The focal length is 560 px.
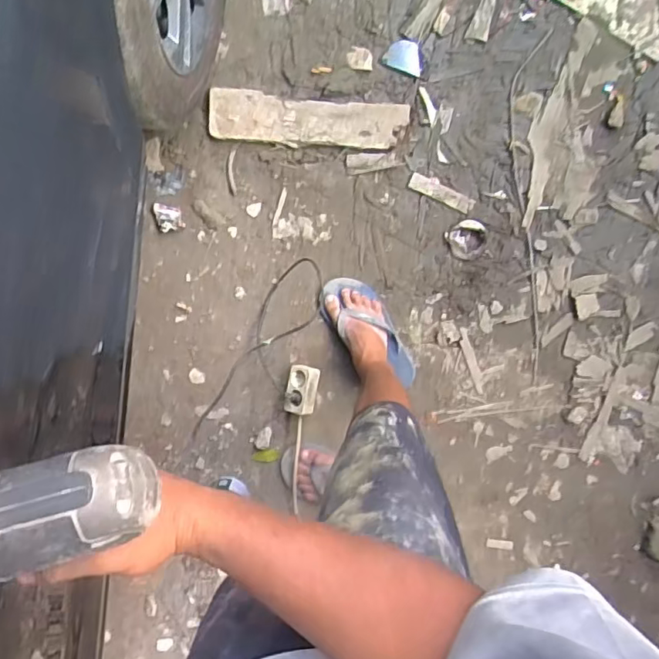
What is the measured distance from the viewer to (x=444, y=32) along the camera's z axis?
1.186m

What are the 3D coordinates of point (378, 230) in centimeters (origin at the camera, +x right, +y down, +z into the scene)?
(10.9, -22.2, 124.8)

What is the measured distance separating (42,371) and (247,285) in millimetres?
685

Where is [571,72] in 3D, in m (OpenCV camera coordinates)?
(0.519, -0.550, 1.198)

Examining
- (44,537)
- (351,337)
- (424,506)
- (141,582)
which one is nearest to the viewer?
(44,537)

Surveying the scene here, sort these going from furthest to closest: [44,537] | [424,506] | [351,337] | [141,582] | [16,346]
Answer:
1. [141,582]
2. [351,337]
3. [424,506]
4. [16,346]
5. [44,537]

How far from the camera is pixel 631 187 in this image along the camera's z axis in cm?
121.6

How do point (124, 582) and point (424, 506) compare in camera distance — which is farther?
point (124, 582)

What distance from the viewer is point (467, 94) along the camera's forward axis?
120.7 centimetres

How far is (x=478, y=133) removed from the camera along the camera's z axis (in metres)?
1.220

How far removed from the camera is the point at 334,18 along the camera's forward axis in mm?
1180

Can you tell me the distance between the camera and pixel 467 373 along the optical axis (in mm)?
1307

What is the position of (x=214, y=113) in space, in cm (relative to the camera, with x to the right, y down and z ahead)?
(-24.7, -46.4, 119.7)

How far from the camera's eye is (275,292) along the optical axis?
1248mm

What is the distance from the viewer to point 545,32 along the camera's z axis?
1181 millimetres

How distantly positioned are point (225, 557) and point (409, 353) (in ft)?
3.028

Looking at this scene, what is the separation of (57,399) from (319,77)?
876mm

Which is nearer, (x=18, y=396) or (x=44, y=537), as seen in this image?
(x=44, y=537)

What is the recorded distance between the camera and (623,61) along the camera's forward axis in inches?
46.65

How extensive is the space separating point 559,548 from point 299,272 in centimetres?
92.3

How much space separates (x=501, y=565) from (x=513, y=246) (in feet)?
2.488

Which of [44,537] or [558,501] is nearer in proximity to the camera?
[44,537]

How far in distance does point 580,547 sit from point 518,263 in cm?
73.3
